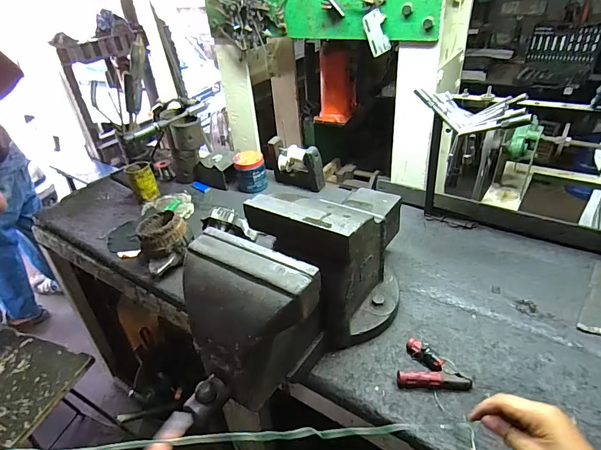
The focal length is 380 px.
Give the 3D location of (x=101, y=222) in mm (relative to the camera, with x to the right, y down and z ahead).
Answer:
(-606, -8, 1165)

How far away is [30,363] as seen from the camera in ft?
3.71

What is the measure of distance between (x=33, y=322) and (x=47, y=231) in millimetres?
1122

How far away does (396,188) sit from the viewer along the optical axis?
1.08 m

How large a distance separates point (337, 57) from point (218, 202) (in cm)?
62.1

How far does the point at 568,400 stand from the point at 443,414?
0.635 ft

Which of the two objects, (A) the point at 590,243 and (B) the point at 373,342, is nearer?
(B) the point at 373,342

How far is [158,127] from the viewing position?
1.10 m

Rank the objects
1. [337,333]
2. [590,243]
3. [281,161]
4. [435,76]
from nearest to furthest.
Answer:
[337,333]
[590,243]
[435,76]
[281,161]

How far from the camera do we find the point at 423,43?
976mm

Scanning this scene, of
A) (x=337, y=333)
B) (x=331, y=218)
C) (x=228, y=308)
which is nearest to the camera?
(x=228, y=308)

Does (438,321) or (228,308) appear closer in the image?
(228,308)

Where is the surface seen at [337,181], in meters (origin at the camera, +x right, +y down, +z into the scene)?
(0.143, -0.168, 1.467)

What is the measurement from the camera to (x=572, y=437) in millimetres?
354

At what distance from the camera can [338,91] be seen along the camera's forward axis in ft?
4.30

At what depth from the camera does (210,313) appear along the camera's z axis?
0.51 metres

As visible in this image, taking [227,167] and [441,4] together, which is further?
[227,167]

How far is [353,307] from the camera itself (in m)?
0.70

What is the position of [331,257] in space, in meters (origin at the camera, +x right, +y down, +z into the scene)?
(0.047, 0.049, 0.585)

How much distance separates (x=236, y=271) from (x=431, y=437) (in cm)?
38.4

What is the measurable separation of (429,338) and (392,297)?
9.9 centimetres

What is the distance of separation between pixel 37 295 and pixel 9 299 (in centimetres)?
24.9

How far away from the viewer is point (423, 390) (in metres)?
0.63
